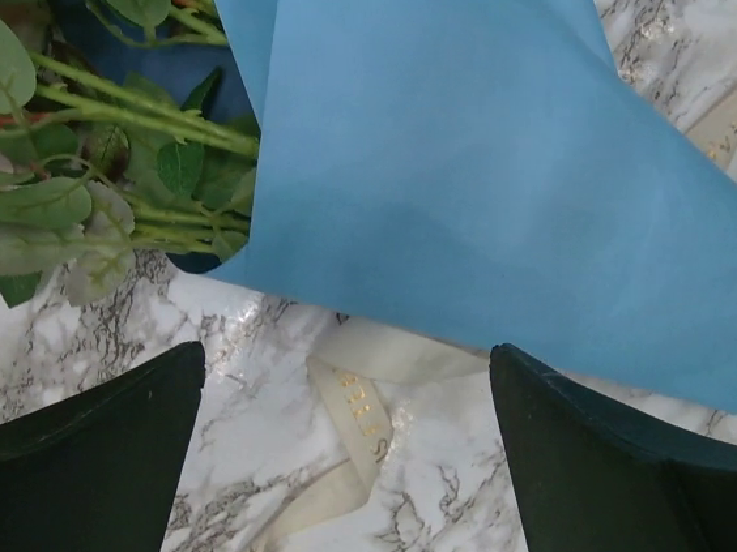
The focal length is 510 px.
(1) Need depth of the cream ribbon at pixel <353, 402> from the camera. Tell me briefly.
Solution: The camera sees the cream ribbon at pixel <353, 402> at a depth of 0.250m.
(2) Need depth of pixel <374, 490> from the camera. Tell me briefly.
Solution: The camera sees pixel <374, 490> at a depth of 0.262m.
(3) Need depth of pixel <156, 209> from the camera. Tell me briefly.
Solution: The camera sees pixel <156, 209> at a depth of 0.200m.
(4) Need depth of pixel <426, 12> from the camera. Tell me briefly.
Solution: The camera sees pixel <426, 12> at a depth of 0.160m.
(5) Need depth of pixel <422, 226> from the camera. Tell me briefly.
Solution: The camera sees pixel <422, 226> at a depth of 0.170m.
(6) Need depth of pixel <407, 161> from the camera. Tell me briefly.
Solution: The camera sees pixel <407, 161> at a depth of 0.164m.
